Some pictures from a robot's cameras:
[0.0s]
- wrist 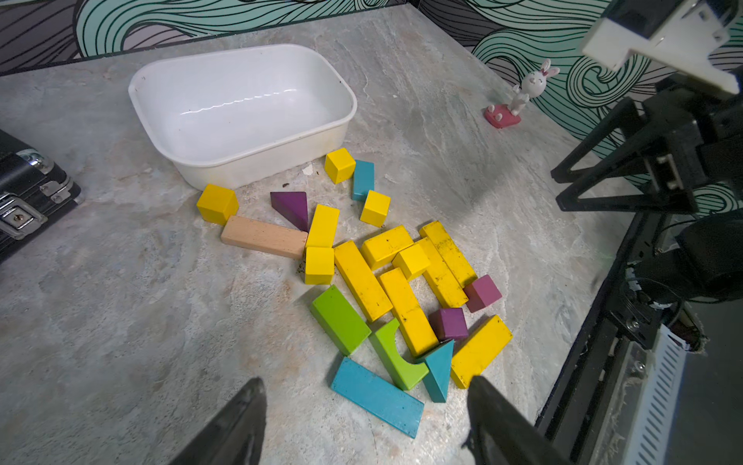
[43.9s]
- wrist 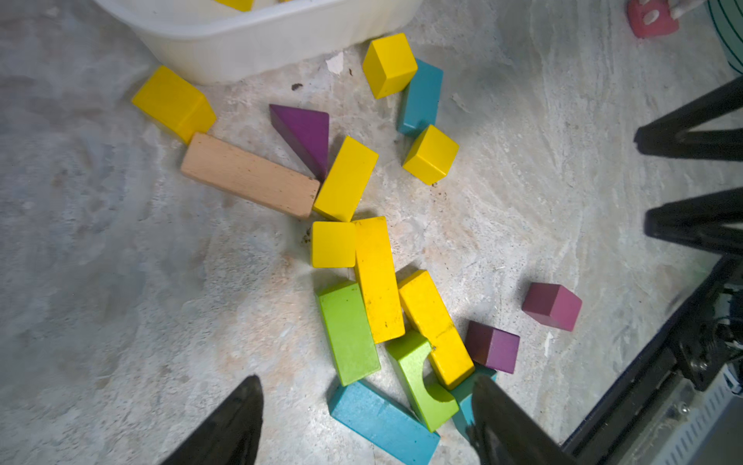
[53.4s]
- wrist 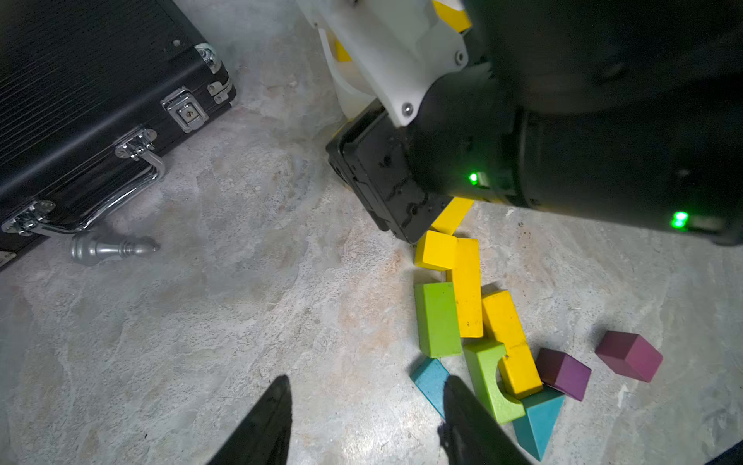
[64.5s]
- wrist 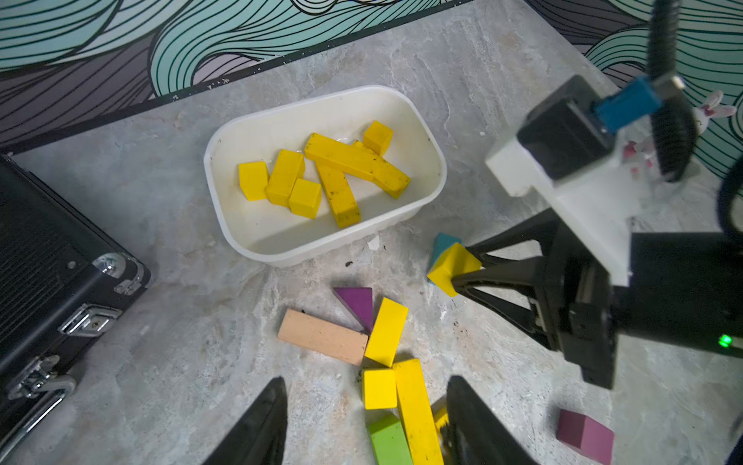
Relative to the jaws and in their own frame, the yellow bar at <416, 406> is 4.9 centimeters to the right, 16.5 centimeters down and 9.6 centimeters forward.
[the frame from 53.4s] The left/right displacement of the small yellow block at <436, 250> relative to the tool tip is 6.5 centimeters to the right.
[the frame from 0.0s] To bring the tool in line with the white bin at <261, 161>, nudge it left.
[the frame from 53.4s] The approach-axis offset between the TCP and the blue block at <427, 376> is 9.6 centimeters.
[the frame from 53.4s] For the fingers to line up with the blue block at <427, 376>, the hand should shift 5.5 centimeters to the right.
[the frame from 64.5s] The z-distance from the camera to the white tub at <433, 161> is 30.8 centimeters.
